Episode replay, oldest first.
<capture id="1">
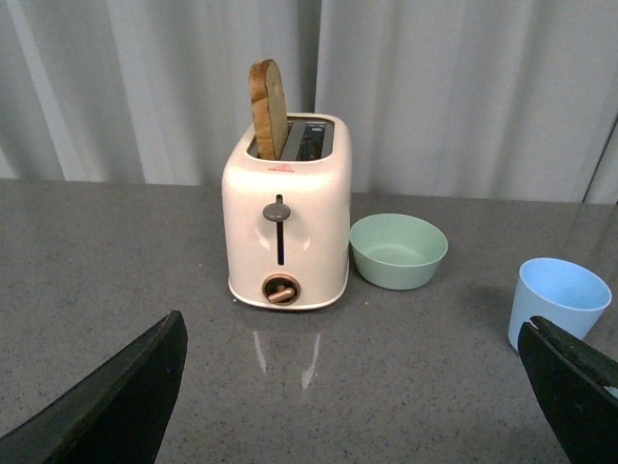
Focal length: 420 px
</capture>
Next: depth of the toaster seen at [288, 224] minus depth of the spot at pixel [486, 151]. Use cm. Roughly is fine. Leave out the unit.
-30
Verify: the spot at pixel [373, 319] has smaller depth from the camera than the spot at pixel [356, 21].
yes
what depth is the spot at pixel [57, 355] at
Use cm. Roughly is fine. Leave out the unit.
40
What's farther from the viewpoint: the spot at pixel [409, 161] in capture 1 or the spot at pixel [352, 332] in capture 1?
spot at pixel [409, 161] in capture 1
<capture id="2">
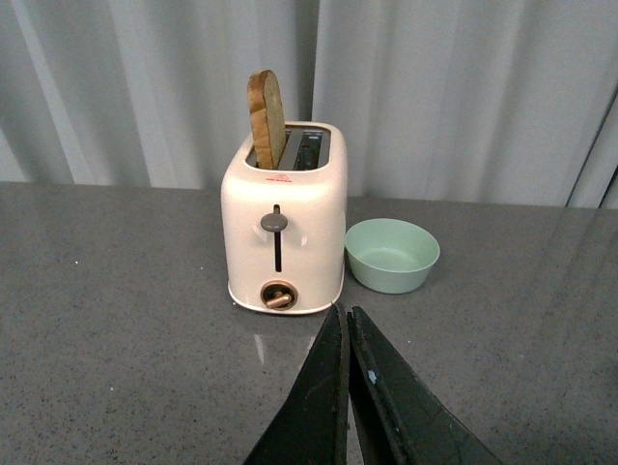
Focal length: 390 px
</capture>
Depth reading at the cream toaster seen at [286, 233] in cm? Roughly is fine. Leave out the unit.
36
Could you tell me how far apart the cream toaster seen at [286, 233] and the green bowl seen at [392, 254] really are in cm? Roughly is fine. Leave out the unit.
23
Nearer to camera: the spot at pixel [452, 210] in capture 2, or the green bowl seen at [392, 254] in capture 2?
green bowl seen at [392, 254] in capture 2
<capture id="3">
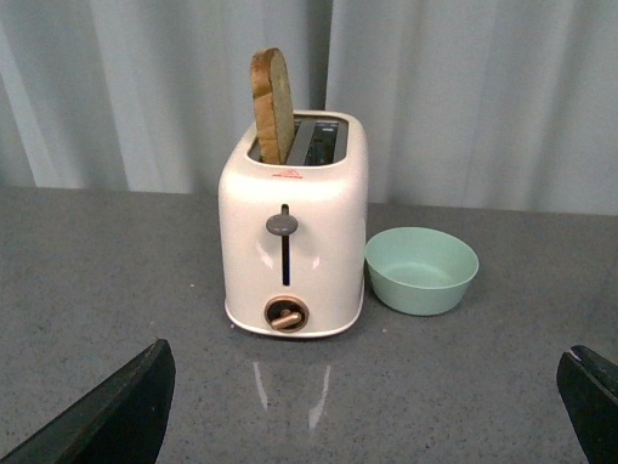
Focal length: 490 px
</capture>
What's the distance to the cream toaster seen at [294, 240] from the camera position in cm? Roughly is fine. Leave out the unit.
39
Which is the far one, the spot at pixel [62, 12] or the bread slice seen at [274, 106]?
spot at pixel [62, 12]
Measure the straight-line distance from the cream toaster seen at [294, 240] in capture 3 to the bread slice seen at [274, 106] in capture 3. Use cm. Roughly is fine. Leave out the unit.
13
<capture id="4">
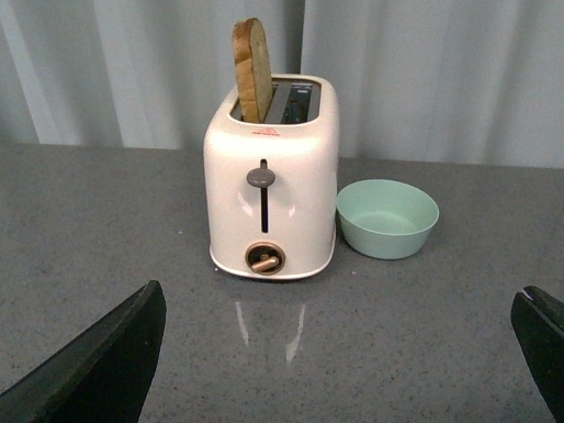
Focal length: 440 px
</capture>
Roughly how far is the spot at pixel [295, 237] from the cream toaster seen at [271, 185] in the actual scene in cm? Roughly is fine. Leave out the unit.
6
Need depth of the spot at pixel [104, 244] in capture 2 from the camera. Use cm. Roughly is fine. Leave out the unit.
56
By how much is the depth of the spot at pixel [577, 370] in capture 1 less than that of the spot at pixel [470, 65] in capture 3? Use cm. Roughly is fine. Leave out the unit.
54
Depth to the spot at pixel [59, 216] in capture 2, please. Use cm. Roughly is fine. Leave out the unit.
64
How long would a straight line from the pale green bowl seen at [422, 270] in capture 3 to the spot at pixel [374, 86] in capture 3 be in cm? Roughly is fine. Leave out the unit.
25
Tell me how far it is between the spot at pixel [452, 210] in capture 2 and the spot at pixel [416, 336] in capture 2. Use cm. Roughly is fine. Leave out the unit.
33
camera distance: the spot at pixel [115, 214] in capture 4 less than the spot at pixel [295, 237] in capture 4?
no
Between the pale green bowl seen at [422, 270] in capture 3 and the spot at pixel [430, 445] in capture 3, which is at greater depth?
pale green bowl seen at [422, 270] in capture 3
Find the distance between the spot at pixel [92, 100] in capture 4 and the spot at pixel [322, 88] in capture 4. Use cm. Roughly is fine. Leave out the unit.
43
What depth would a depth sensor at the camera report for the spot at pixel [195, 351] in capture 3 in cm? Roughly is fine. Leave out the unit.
45
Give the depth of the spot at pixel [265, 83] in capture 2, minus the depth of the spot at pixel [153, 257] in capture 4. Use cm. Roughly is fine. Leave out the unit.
-10
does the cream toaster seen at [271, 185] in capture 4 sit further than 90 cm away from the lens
no
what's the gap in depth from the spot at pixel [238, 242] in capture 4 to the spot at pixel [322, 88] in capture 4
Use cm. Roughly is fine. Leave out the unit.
9
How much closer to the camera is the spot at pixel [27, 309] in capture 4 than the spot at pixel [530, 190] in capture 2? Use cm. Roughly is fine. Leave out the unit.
24
